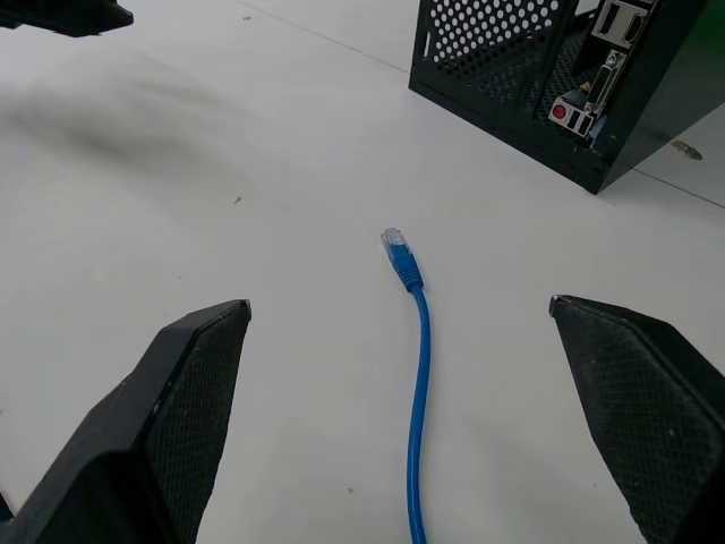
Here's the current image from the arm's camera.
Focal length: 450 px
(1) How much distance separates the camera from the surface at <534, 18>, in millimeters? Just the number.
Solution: 279
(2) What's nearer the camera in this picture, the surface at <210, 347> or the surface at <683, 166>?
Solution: surface at <210, 347>
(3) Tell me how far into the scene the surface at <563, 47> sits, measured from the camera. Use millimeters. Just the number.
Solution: 285
